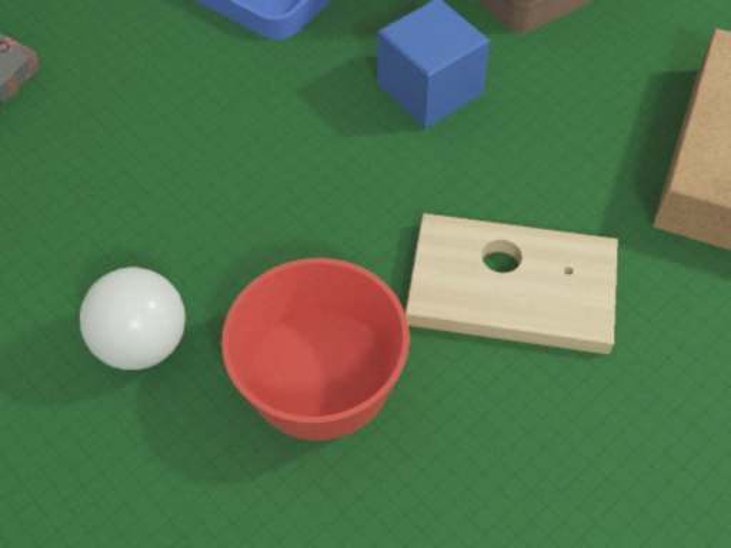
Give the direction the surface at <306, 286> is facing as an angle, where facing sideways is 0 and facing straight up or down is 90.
about 11°

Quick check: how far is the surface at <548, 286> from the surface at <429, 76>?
about 4.2 inches

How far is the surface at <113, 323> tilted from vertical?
about 54°

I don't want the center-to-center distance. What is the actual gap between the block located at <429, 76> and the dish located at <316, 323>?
about 4.0 inches

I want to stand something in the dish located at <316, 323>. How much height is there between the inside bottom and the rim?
about 1.1 inches

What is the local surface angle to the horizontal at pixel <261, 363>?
about 1°

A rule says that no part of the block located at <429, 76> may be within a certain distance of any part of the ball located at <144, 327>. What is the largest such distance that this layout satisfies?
about 5.7 inches

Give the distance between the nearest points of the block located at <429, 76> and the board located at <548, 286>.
about 2.2 inches

